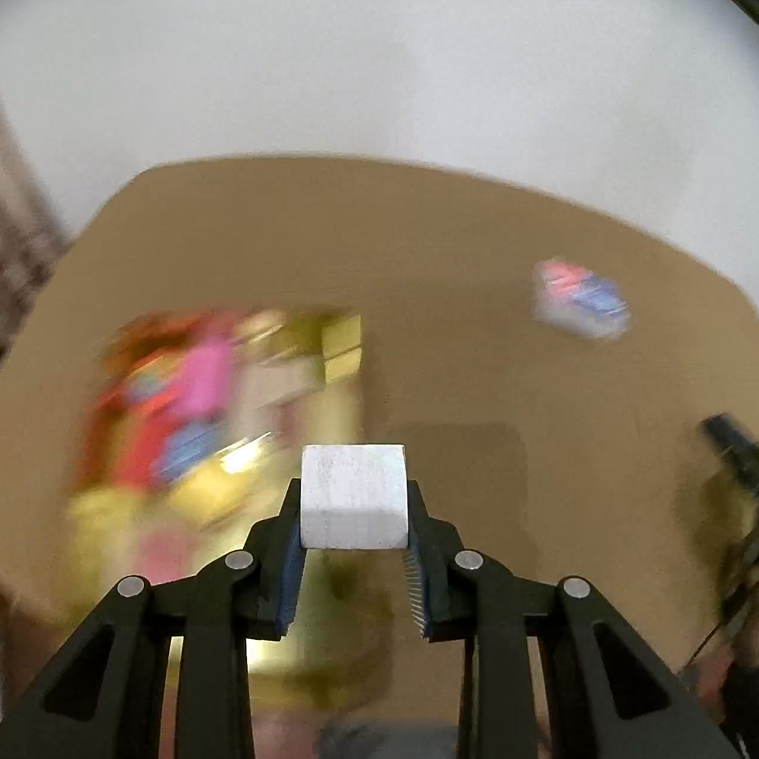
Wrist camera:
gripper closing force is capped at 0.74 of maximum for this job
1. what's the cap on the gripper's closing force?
the closing force is capped at 0.74 of maximum.
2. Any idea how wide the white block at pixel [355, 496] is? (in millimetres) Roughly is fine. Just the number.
31
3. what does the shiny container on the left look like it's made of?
shiny gold metal or foil
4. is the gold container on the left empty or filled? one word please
filled
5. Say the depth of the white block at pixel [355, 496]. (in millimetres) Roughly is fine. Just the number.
102
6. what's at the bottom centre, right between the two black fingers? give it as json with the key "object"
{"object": "white block"}
